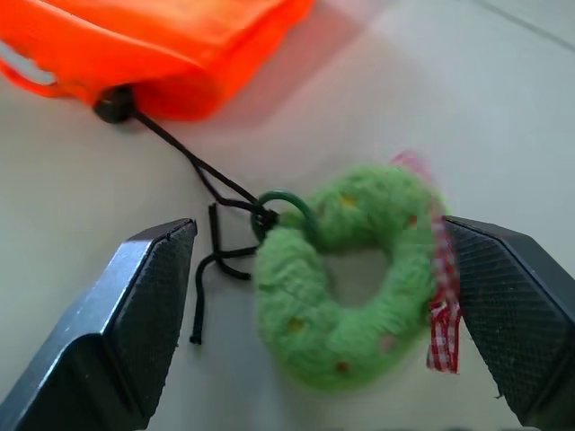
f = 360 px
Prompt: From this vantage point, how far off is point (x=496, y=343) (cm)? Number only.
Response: 7.4

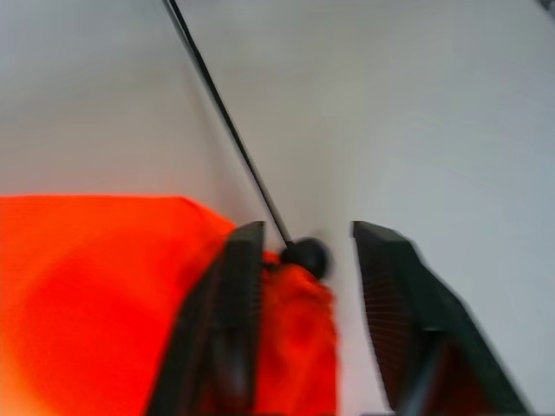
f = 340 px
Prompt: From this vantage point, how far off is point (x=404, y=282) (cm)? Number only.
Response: 7.2

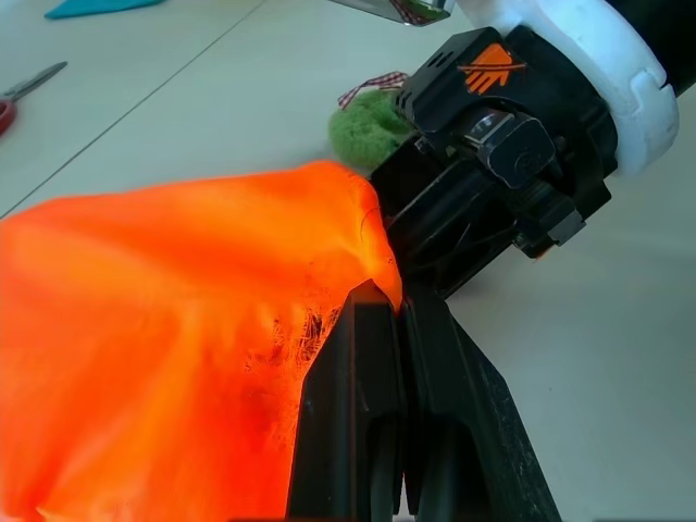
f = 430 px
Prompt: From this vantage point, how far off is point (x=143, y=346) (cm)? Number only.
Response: 12.0

